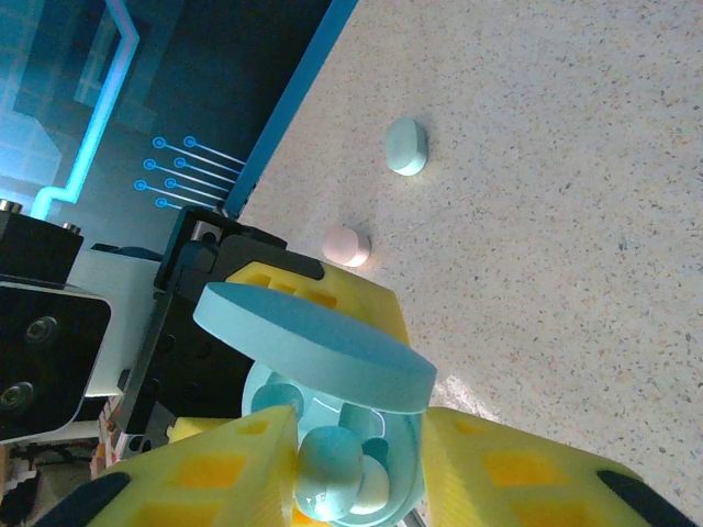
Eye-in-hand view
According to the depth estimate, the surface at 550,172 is 35.2 cm from the camera.
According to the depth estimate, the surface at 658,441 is 27.4 cm from the camera.
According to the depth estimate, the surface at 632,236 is 30.4 cm from the camera.
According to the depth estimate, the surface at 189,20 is 54.8 cm from the camera.
